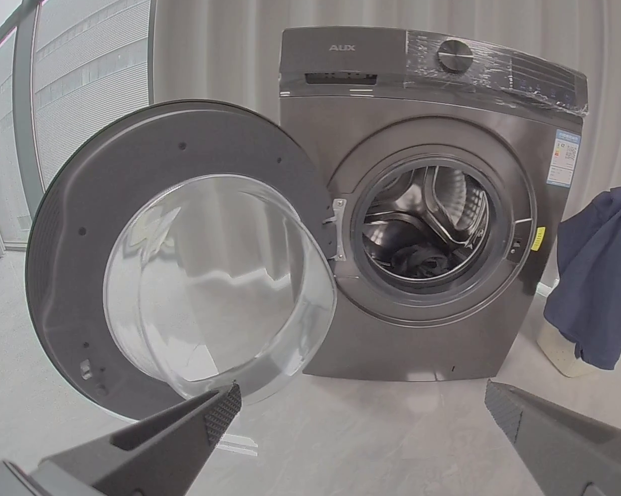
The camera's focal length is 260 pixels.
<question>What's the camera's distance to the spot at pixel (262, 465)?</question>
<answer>49.2cm</answer>
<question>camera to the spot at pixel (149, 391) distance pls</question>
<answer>28.9cm</answer>
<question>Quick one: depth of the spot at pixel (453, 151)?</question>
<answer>40.3cm</answer>
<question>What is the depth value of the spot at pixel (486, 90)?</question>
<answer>33.2cm</answer>
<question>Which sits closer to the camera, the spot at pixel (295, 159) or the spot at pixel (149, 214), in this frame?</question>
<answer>the spot at pixel (149, 214)</answer>
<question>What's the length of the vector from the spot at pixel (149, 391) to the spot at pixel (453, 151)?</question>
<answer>59.7cm</answer>
